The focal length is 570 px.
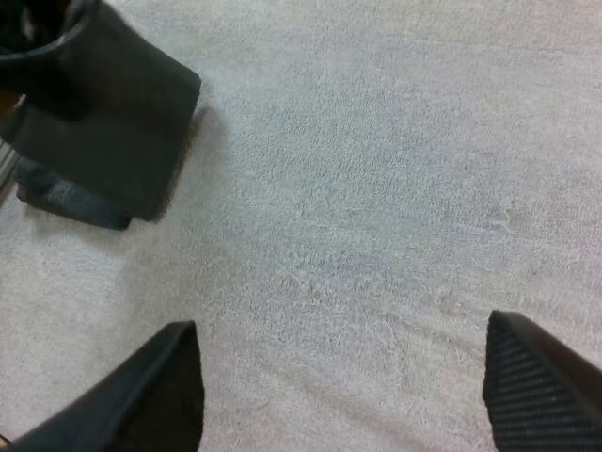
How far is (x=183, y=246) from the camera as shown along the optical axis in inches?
19.95

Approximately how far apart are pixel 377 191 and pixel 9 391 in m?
0.366

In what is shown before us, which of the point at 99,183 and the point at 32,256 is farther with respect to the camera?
the point at 32,256

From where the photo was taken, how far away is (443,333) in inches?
15.67

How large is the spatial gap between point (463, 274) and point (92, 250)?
0.340 m

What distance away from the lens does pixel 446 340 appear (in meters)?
0.396

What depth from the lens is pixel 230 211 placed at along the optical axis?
505mm

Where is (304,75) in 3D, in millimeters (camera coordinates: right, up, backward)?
(-3, 150, -542)

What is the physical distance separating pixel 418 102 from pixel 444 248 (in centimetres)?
13.7

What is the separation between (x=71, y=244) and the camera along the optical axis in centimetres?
55.4

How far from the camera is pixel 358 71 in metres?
0.521

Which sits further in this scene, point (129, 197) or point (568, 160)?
point (129, 197)

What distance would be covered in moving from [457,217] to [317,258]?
11.2cm

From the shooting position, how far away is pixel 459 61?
48.8 cm

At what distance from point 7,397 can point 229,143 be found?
0.300 m

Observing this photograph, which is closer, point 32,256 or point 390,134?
point 390,134

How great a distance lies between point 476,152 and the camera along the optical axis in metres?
0.447

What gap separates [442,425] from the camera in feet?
1.228

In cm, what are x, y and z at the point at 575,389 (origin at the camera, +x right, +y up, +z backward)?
(3.9, -2.2, -8.4)

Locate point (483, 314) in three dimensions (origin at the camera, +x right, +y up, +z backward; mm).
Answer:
(121, -54, -394)
